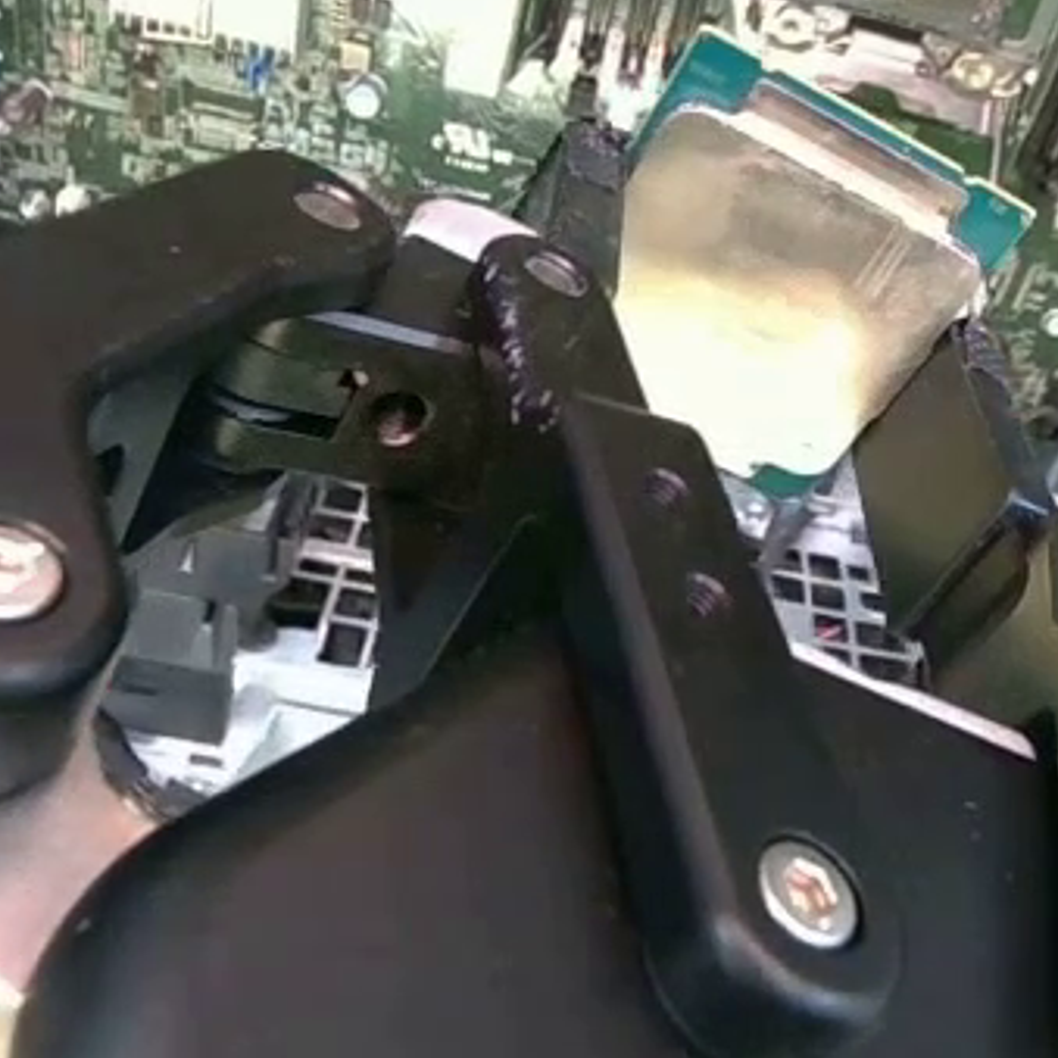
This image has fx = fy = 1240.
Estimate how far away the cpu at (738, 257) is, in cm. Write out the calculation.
True size ~ 4.2 cm
Endpoints: (623, 191), (923, 364)
Apparent size = sqrt((923 - 623)**2 + (364 - 191)**2) = 346 px
Depth = focal length * true size / apparent size = 1240 * 4.2 / 346 = 15.1 cm
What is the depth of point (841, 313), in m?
0.148
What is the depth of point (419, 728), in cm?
6.8
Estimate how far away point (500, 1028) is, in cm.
5.6
